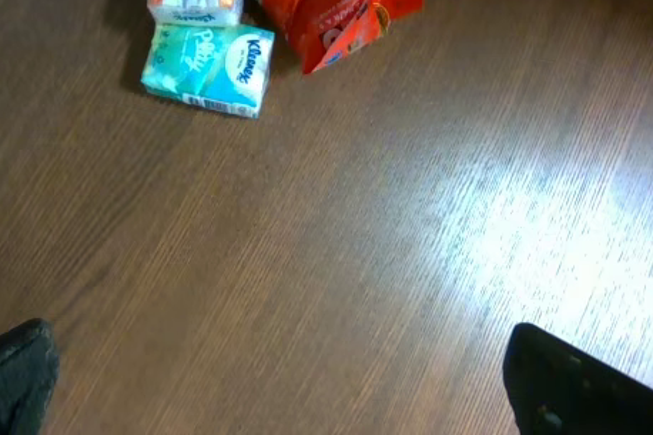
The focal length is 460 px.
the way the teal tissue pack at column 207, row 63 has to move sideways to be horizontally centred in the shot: right.
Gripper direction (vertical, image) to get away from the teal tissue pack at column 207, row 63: down.
